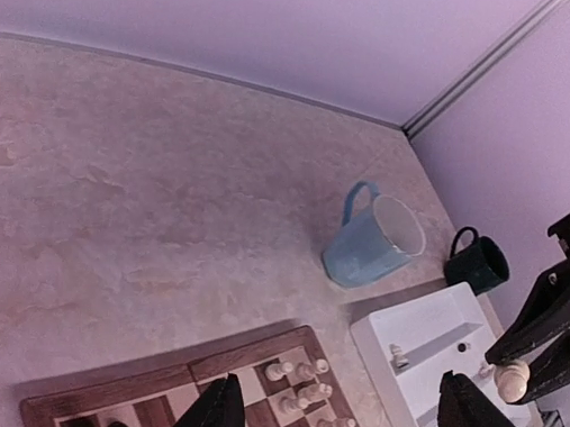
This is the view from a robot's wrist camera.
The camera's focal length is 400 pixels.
* **the light-blue mug approach depth from the fingertips:** 30.0 cm
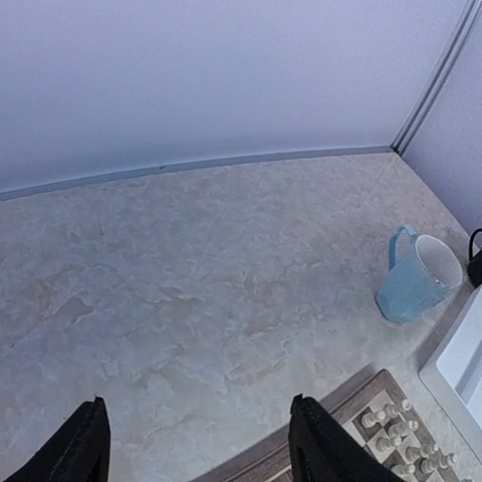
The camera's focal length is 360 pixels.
* **the light-blue mug approach depth from the fingertips:** 23.4 cm
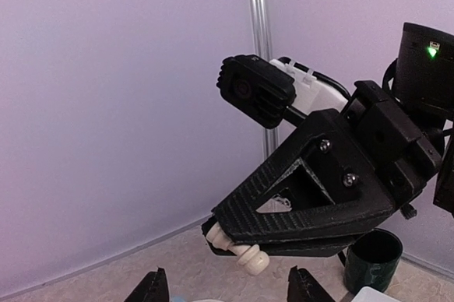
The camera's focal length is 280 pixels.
* **the dark green cup approach depth from the fingertips:** 16.1 cm
